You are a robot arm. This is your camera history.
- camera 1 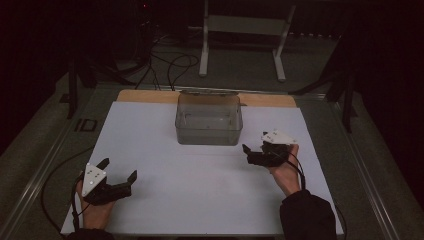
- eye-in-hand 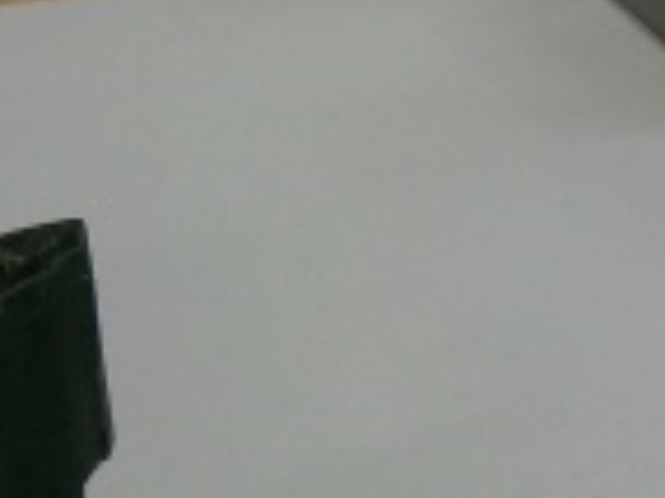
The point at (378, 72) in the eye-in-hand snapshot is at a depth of 344 millimeters.
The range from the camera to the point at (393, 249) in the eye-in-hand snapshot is 266 millimeters.
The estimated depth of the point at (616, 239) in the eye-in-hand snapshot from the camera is 259 millimeters.
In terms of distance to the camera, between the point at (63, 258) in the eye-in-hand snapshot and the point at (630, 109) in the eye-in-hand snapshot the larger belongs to the point at (630, 109) in the eye-in-hand snapshot.
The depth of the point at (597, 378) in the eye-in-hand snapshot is 220 millimeters.
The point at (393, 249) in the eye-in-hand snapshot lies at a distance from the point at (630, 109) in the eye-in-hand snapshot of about 99 millimeters.
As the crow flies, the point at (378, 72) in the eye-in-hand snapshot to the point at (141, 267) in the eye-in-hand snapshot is 116 millimeters.
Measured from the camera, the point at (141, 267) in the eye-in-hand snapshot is 272 millimeters away.
